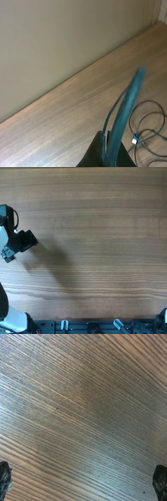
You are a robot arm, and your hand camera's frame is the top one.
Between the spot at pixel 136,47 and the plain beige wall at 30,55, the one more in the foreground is the plain beige wall at 30,55.
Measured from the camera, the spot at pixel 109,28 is 535mm away.
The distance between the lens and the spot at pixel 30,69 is 516mm.
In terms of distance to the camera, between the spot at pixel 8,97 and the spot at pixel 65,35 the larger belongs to the spot at pixel 8,97.
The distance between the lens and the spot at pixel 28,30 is 411mm.
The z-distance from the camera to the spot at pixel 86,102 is 565mm.
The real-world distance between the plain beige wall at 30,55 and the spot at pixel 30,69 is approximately 58mm.
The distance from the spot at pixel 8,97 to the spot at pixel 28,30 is 271mm.
